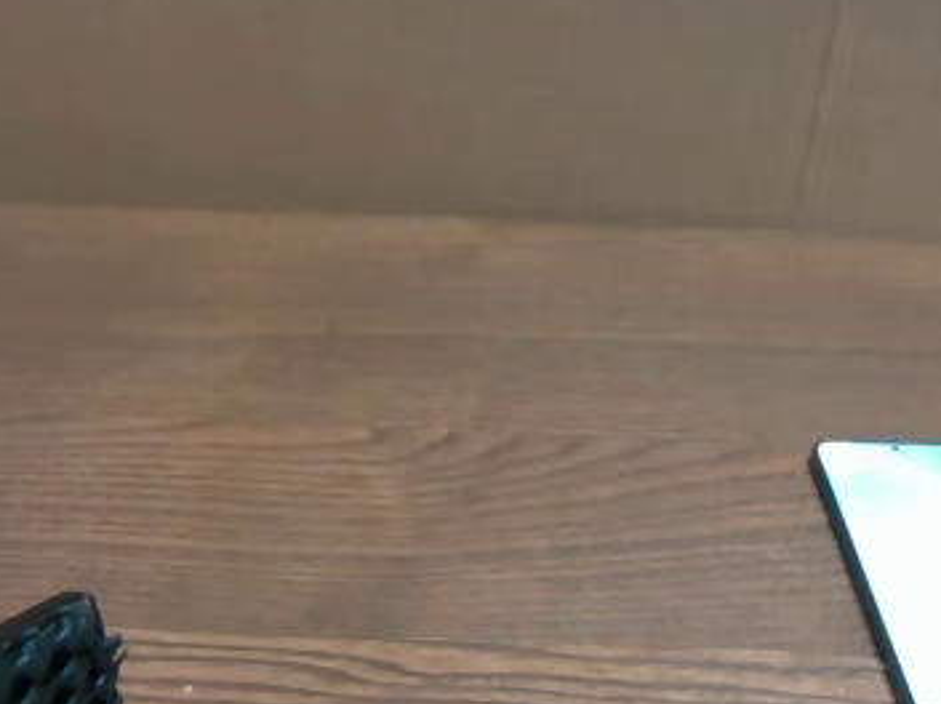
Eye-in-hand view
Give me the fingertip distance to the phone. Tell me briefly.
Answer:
From the end effector fingertips to the phone it is 290 millimetres.
